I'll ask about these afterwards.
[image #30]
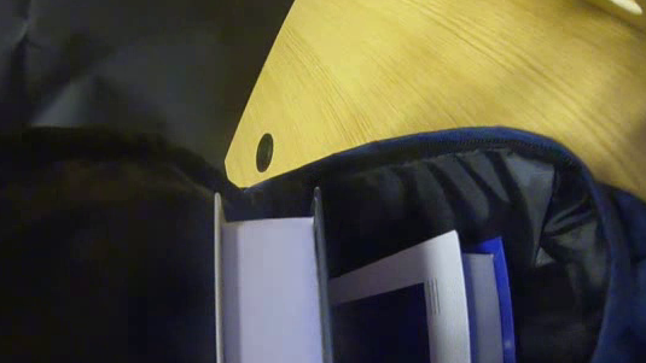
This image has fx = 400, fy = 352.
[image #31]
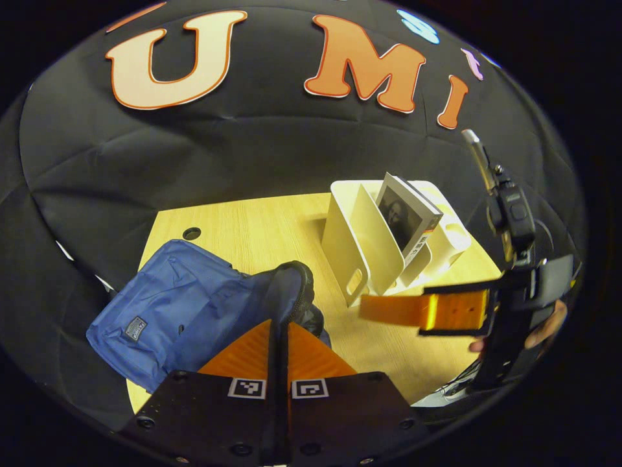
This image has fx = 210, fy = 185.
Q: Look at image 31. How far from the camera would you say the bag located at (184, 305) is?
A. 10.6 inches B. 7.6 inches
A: A
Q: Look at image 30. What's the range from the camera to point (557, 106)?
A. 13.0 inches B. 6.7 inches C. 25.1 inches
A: B
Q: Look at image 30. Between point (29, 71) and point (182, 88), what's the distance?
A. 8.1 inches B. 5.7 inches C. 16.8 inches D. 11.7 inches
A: A
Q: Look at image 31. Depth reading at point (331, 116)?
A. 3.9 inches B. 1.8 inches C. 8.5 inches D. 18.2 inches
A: D
